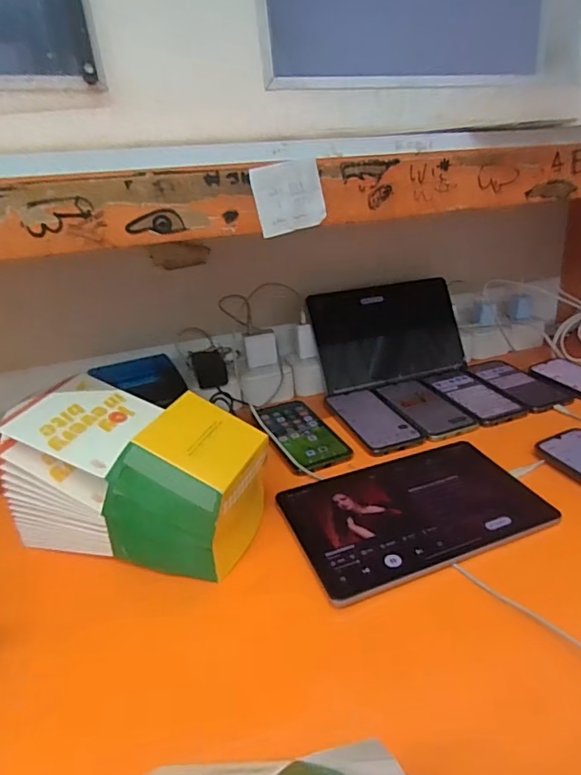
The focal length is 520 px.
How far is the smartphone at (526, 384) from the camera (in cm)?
80.0
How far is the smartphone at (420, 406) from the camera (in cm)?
74.2
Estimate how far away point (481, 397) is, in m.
0.77
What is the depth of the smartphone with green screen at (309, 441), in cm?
68.2
